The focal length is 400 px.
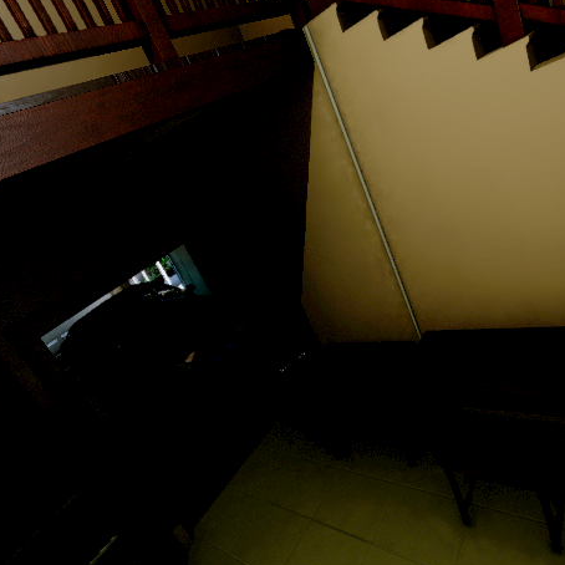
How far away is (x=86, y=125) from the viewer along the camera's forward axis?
143 cm

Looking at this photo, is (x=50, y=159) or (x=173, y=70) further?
(x=173, y=70)

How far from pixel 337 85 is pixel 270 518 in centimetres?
315

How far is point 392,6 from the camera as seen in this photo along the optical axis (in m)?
2.28

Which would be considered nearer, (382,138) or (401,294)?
(382,138)

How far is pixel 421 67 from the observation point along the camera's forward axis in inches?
90.5

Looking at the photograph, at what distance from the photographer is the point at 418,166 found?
101 inches

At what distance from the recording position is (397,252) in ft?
9.58

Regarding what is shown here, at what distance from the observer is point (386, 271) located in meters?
3.05

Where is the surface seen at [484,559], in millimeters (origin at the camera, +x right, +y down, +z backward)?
(1138, 1582, -2287)

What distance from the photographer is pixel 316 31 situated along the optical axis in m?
2.48

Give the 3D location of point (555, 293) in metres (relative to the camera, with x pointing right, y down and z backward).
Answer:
(1.58, 0.08, -2.51)

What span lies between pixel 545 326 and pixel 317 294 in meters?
1.60

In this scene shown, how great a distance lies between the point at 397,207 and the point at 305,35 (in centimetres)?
118

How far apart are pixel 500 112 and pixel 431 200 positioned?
0.57 metres

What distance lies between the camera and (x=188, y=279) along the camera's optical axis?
24.7ft

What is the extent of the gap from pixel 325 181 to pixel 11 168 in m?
2.10

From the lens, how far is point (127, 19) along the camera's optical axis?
1.65 m

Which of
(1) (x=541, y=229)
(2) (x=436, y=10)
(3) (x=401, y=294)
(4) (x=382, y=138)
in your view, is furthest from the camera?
(3) (x=401, y=294)

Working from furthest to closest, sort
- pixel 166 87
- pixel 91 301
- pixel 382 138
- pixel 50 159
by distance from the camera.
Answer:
pixel 91 301, pixel 382 138, pixel 166 87, pixel 50 159

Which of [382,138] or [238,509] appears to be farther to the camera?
[238,509]

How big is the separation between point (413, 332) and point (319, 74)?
1.95 metres

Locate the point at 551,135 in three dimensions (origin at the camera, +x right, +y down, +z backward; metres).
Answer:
(1.30, -0.71, -2.16)
